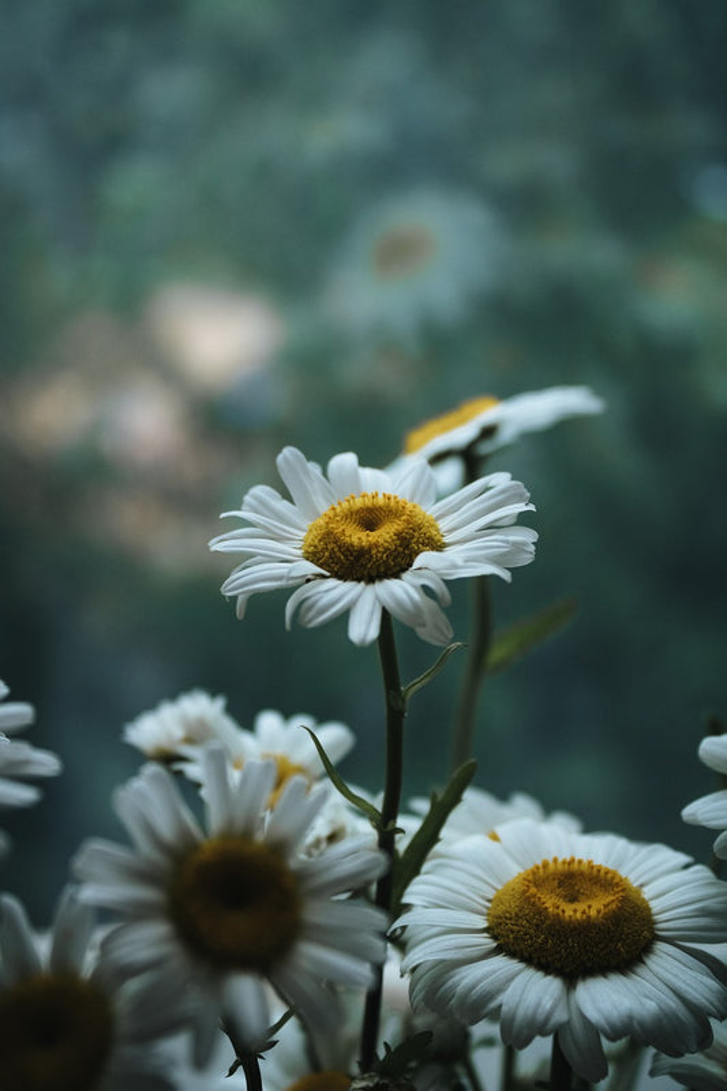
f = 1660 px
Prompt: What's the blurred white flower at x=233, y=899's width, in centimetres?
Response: 5.1

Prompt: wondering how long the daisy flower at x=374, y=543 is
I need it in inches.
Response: 2.4

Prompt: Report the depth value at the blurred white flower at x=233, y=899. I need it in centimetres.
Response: 27.4

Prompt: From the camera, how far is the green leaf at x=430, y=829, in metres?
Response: 0.326

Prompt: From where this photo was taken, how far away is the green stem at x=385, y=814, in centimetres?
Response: 32.0

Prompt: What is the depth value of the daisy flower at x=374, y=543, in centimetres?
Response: 31.0

